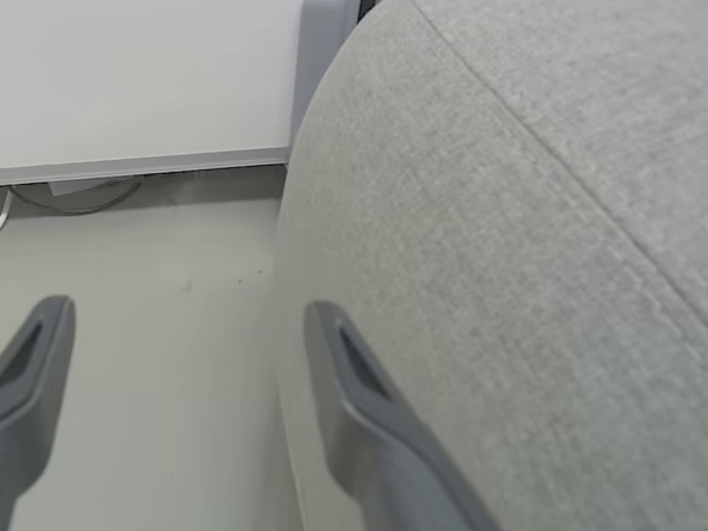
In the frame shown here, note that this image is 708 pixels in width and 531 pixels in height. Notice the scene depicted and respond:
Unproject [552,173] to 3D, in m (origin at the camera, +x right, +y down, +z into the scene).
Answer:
(0.047, -0.022, 0.160)

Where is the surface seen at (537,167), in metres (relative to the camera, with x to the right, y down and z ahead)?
(0.044, -0.024, 0.164)

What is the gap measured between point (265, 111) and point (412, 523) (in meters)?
0.569

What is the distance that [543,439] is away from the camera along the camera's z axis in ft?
0.426

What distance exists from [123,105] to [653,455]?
1.765ft

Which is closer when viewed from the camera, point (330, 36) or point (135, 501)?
point (135, 501)

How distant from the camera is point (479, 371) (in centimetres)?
14.9

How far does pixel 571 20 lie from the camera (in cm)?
20.3

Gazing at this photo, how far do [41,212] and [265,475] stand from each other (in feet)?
1.327

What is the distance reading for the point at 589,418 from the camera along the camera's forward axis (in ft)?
0.409

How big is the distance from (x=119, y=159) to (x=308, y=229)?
0.389m

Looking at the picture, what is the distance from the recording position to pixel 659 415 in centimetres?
11.7

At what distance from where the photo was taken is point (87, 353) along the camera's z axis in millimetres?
480

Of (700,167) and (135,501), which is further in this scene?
(135,501)

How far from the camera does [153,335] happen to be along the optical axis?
0.511 m

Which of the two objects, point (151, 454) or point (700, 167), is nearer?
point (700, 167)

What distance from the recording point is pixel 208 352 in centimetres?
50.8

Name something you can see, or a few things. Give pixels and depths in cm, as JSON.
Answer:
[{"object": "seat", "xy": [629, 220], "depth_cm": 14.2}]
